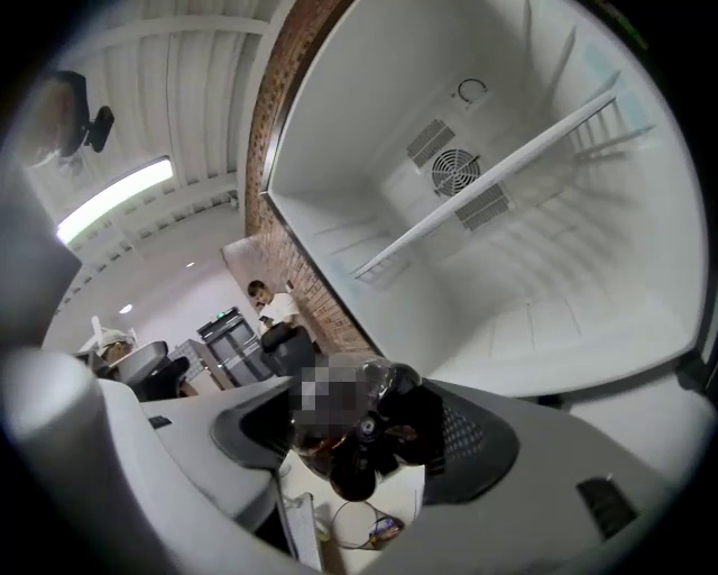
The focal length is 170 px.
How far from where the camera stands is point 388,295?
28.4 centimetres

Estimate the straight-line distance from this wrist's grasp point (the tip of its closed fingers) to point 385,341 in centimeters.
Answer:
15.6

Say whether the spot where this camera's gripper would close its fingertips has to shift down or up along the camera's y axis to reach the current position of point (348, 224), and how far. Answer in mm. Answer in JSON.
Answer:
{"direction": "up", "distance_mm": 173}

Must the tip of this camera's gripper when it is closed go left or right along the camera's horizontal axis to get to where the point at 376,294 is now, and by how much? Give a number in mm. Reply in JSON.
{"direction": "right", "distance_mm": 33}

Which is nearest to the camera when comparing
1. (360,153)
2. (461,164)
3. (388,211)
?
(461,164)

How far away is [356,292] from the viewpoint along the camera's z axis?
0.255 meters

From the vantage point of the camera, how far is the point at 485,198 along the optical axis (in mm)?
226

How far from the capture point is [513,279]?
0.255m

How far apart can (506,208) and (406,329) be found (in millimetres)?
266

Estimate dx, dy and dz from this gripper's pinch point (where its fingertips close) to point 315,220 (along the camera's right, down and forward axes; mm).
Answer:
(-66, -165, 155)

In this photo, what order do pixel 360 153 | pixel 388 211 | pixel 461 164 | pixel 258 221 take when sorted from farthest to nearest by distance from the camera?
pixel 258 221
pixel 388 211
pixel 360 153
pixel 461 164

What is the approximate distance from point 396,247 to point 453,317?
0.257 meters

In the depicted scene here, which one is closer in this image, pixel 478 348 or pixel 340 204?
pixel 478 348

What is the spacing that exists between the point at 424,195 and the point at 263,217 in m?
1.638

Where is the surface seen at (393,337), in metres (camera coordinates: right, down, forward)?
(0.052, 0.077, 0.263)

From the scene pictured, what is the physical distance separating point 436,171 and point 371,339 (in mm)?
305

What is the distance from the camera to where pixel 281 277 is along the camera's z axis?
74.82 inches

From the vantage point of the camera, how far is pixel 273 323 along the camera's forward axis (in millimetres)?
1530

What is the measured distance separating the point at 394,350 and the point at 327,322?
1.474 metres

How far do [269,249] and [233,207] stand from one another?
921 millimetres

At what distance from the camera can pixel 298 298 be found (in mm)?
1815

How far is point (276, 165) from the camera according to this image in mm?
195

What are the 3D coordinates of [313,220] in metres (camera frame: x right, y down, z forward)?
(-0.076, -0.112, 0.260)

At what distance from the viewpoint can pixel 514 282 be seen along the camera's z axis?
10.04 inches

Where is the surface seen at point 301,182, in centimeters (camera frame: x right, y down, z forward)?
(-9.9, -18.0, 24.9)

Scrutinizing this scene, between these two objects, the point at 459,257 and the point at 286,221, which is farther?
the point at 459,257
